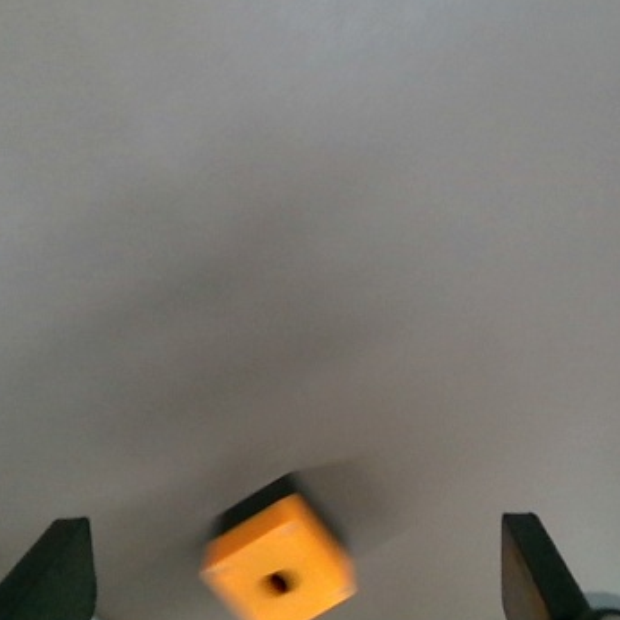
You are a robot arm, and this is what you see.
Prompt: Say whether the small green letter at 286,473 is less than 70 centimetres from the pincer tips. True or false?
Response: not found

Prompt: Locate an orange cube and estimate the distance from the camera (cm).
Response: 280,579, 50 centimetres

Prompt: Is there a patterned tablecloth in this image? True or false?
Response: false

